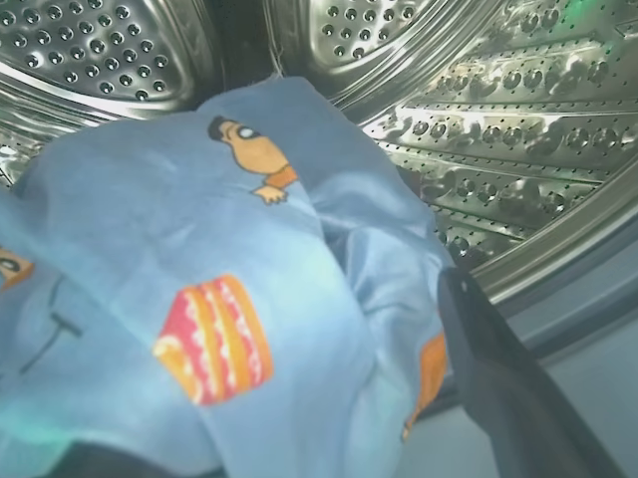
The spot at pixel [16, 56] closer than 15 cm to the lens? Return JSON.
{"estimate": false}
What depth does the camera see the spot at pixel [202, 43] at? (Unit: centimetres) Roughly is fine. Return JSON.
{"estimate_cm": 35}
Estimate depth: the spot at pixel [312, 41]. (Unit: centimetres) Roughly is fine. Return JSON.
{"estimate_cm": 36}
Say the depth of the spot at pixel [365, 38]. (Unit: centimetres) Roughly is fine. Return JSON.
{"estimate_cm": 37}
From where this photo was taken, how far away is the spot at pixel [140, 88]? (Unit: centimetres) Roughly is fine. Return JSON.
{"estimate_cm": 37}
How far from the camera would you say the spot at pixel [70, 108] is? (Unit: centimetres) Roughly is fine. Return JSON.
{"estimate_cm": 37}
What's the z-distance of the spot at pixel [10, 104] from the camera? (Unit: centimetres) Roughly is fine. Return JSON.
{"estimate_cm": 34}
